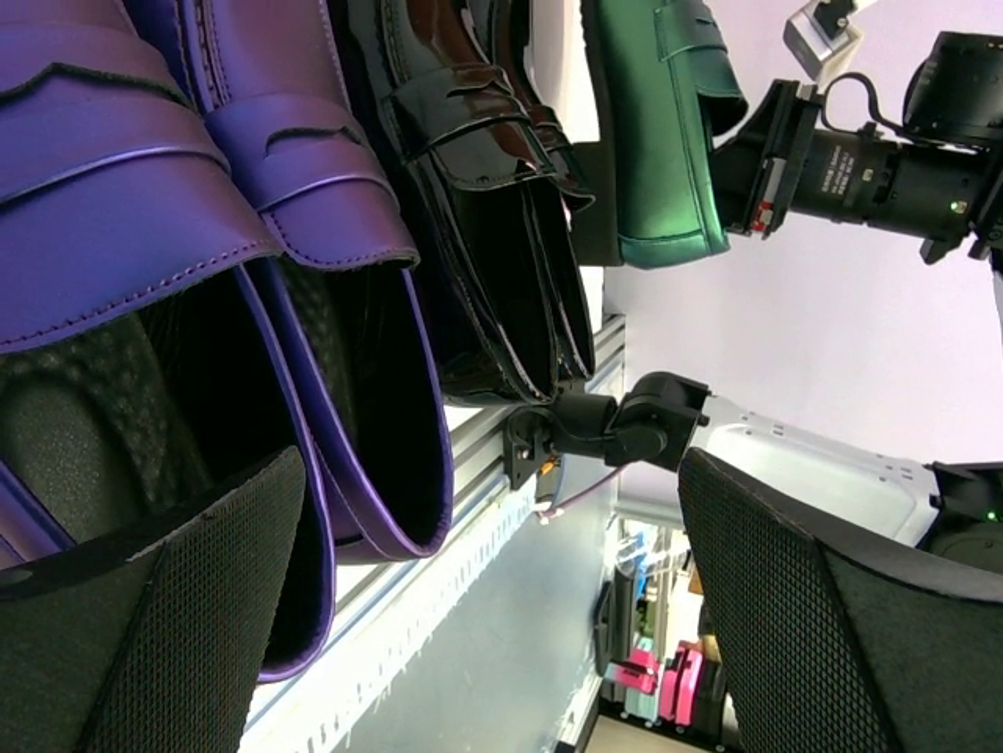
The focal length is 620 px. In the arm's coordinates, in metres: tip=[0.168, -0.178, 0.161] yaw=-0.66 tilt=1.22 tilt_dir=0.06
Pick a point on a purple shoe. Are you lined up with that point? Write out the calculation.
Purple shoe: pixel (350, 328)
Going straight down, the gripper lands at: (274, 421)
Gap right in the image ≈ 0.087 m
Gap up in the image ≈ 0.015 m
Image right, in the arm's axes = (cos(yaw), sin(yaw)) = (cos(-0.66), sin(-0.66)) = (0.790, -0.613)
Image up, in the arm's axes = (-sin(yaw), cos(yaw)) = (0.613, 0.790)
Move = gap right × image right + gap up × image up = 0.087 × (0.790, -0.613) + 0.015 × (0.613, 0.790) = (0.078, -0.041) m
New position = tip + move = (0.168, -0.178) + (0.078, -0.041) = (0.246, -0.219) m
Length of the move = √(0.078² + (-0.041)²) = 0.088 m
Lined up (within 0.02 m)? 0.088 ≥ 0.02, so no
